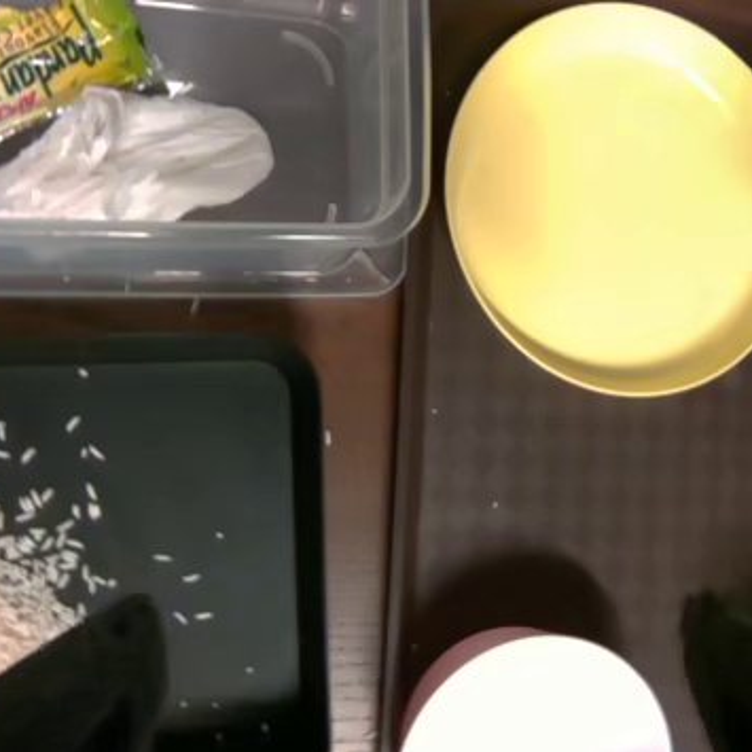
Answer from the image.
Input: What move in the plane normal to the approach direction makes the tool tip face the yellow plate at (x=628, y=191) head-on, in centimetres? Reply in plain English.
Output: Shift 10.3 cm to the right and 0.7 cm up.
Input: how far is the yellow plate in front of gripper along the direction its pointing
(Unit: centimetres) Reply in plain English.
Output: The yellow plate is 27.7 cm ahead.
